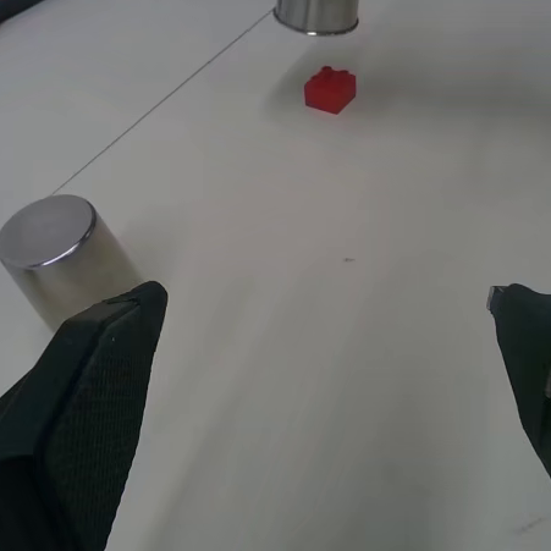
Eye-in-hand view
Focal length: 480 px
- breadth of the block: 1.5 inches
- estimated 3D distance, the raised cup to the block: 2.7 inches
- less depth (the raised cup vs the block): The raised cup
